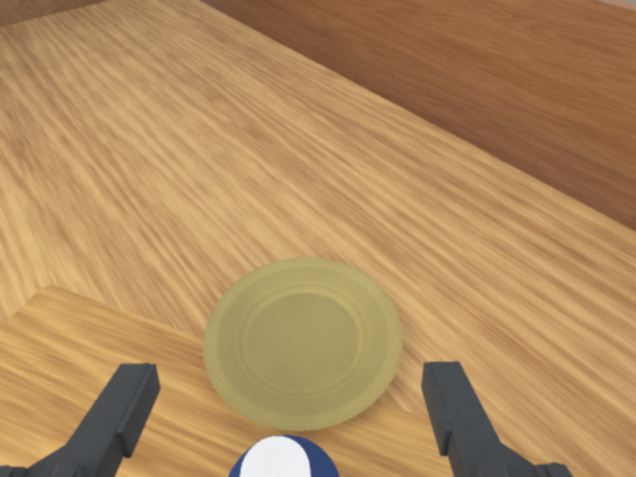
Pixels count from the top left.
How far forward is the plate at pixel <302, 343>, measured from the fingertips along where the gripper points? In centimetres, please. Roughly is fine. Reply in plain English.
For the fingertips to be even with the plate at pixel <302, 343>, the arm must advance 19 cm.

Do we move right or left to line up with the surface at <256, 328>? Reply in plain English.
To center on the surface at <256, 328>, the arm must translate left.

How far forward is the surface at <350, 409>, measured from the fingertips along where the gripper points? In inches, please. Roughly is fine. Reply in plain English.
The approach-axis offset between the TCP and the surface at <350, 409> is 5 in.

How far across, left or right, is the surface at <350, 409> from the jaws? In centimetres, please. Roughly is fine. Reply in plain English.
The lateral shift required before the jaws line up with the surface at <350, 409> is 3 cm to the right.

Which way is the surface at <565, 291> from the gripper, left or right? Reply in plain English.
Horizontally, the surface at <565, 291> is offset from the gripper to the right.

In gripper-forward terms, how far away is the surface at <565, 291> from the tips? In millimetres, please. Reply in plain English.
Along the gripper's pointing direction, the surface at <565, 291> lies ahead of the fingertips by 241 mm.

